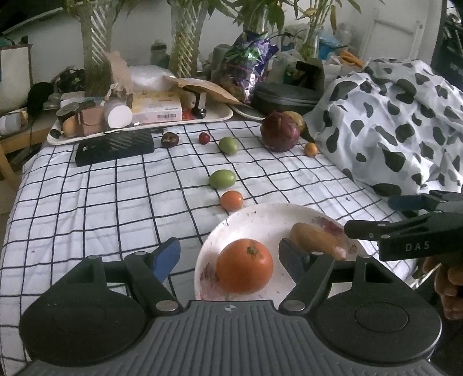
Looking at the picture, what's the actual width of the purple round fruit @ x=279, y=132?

The purple round fruit @ x=279, y=132: about 6.7cm.

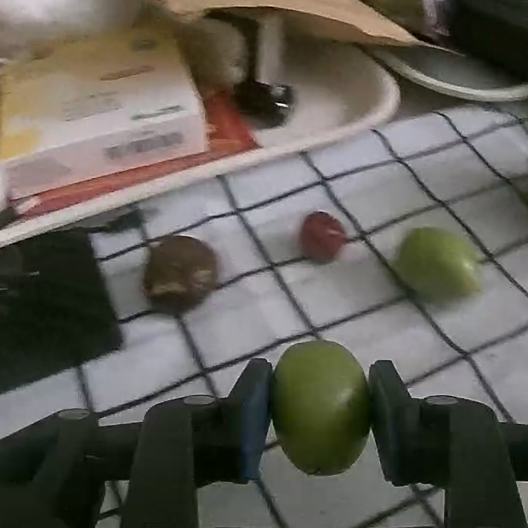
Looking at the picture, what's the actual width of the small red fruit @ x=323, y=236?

The small red fruit @ x=323, y=236: about 2.2cm.

